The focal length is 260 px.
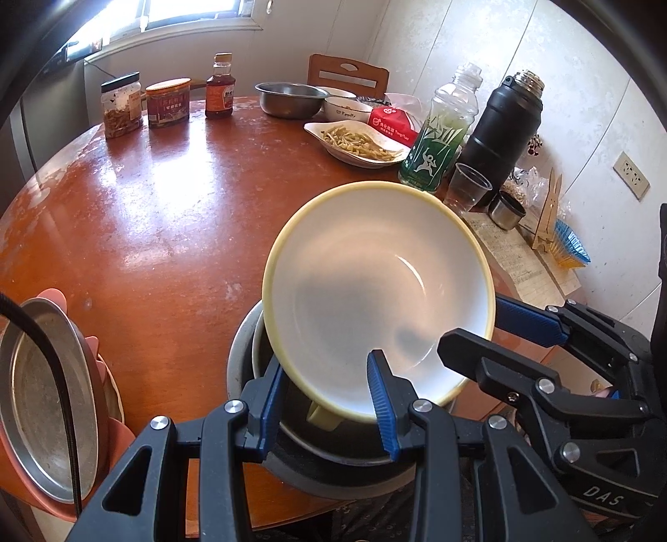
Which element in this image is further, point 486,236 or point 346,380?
point 486,236

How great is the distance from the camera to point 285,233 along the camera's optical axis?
108 millimetres

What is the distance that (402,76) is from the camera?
0.867m

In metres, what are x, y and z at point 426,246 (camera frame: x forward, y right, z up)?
(0.139, 0.055, 0.025)

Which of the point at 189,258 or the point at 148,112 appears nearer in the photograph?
the point at 189,258

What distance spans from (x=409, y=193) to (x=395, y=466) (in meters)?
0.149

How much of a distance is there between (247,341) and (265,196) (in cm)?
20.4

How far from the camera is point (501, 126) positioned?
288 mm

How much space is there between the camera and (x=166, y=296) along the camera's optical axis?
18.5 centimetres

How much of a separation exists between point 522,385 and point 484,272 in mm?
67

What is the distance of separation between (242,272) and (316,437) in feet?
0.509

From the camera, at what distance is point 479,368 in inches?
3.35

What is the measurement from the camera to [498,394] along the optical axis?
2.93 inches

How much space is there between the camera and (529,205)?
0.452 m

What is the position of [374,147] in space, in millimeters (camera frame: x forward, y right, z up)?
(418, 81, 266)

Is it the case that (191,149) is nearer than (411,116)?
Yes

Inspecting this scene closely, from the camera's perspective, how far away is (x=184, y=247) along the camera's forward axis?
21.6 centimetres
